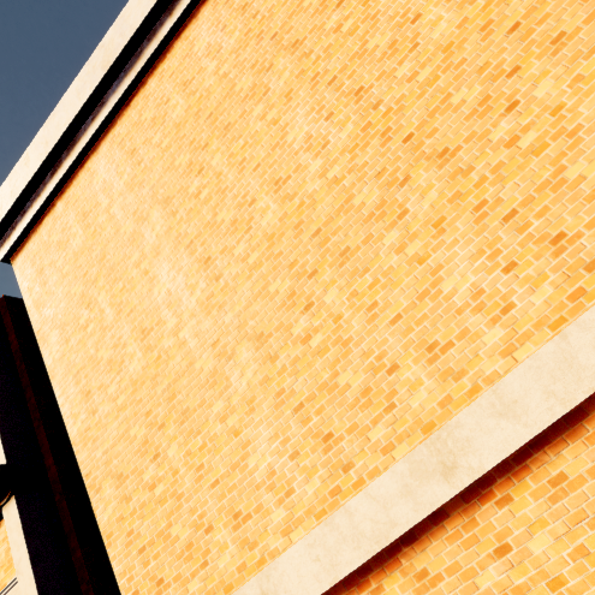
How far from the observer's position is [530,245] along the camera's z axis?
2.78 metres

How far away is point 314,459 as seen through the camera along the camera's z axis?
3.20 metres

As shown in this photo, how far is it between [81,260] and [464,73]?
201 inches

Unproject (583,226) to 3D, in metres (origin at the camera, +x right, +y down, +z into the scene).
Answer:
(1.99, -0.49, 2.65)

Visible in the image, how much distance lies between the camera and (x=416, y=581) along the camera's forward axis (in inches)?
104

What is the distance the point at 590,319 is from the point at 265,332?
257 cm

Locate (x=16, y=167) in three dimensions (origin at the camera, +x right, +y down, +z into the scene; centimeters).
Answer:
(-452, -207, 643)

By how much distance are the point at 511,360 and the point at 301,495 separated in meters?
2.00

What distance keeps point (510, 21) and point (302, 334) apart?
10.4 feet

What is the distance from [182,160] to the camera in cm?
489

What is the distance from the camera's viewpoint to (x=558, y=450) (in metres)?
2.42

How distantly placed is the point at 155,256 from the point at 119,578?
3.51 metres

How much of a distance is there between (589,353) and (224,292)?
316 centimetres

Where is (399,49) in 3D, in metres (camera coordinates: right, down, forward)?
(0.97, -2.32, 3.71)

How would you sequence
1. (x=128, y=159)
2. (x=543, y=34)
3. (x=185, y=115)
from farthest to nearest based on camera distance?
(x=128, y=159) > (x=185, y=115) > (x=543, y=34)

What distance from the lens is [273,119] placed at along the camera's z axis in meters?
4.29

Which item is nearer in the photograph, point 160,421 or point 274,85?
point 160,421

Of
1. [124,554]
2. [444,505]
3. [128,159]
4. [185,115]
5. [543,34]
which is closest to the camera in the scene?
[444,505]

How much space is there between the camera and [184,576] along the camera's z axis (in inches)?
140

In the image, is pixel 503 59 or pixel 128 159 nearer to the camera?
pixel 503 59

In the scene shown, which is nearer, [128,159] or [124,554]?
[124,554]

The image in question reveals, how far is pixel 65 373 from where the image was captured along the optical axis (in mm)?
5093

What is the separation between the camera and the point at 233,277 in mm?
4072
